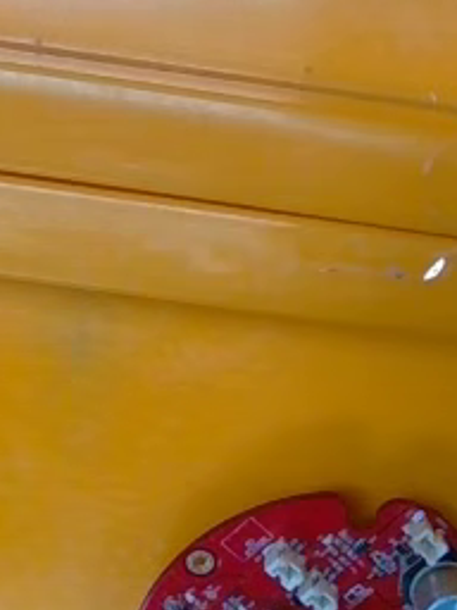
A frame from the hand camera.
- Depth to pixel <236, 98>, please. I need it in centimeters. Leave out the unit.
= 19.0
- Tell me the distance from the viewpoint to pixel <82, 344>. I need it in centimeters. Leave out the unit.
= 21.3
- Checking: how far is pixel <405, 384> from my camera right now in centimeters? Leave out the unit.
= 20.6
- i need the depth for pixel <222, 389>
I need it in centimeters. Leave out the unit.
= 21.1
